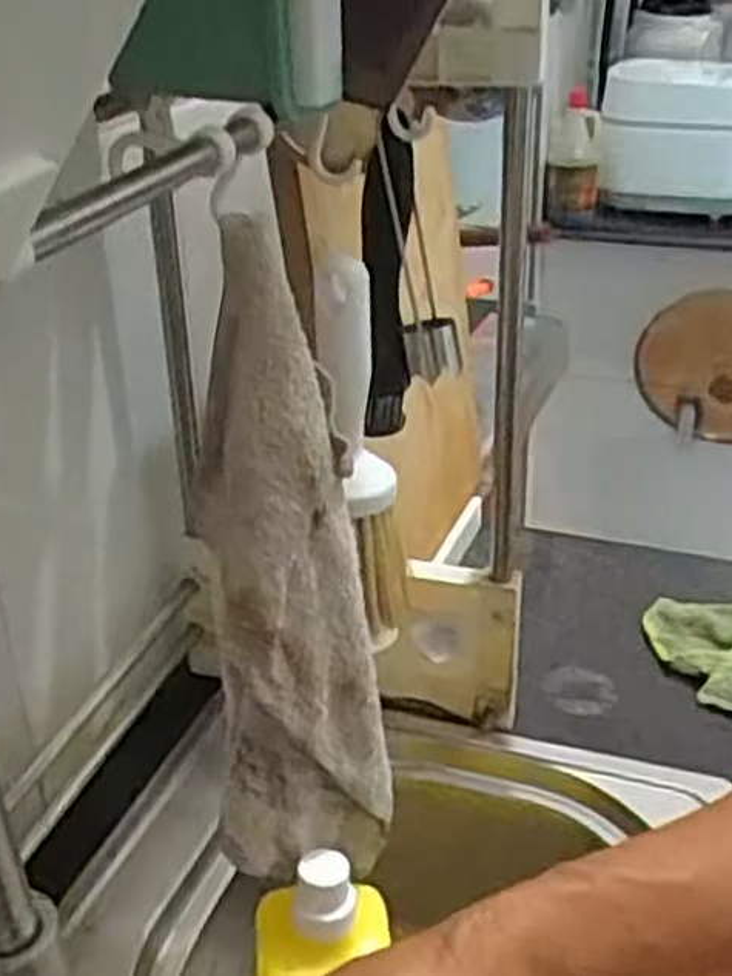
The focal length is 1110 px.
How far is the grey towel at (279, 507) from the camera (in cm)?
53.4
